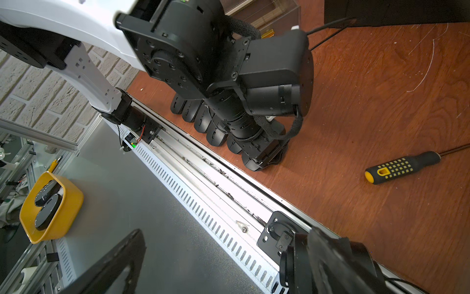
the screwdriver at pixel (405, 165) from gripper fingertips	31 centimetres
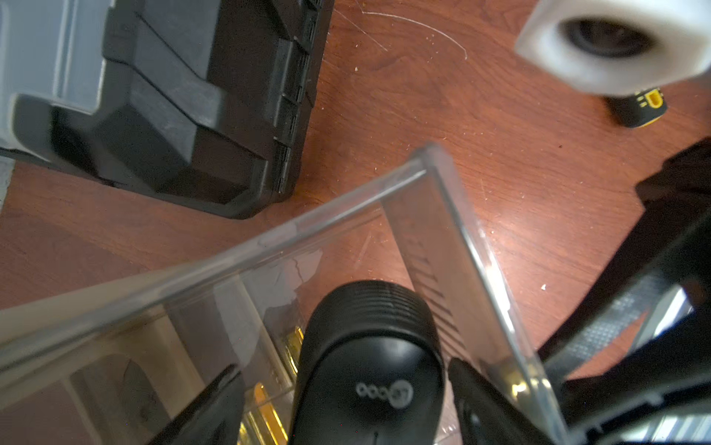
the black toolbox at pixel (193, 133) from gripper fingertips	11 centimetres
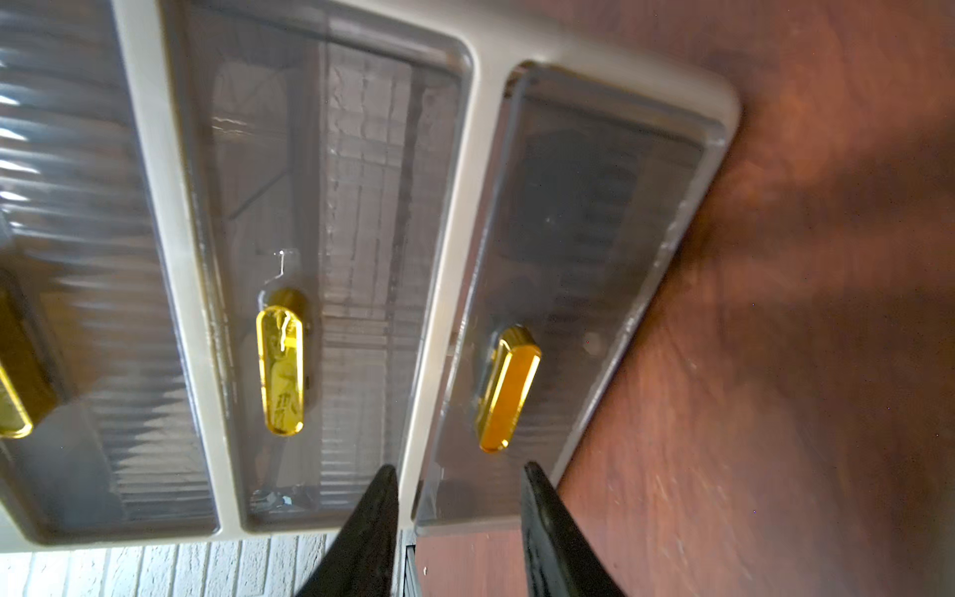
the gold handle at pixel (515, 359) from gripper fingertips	4 centimetres
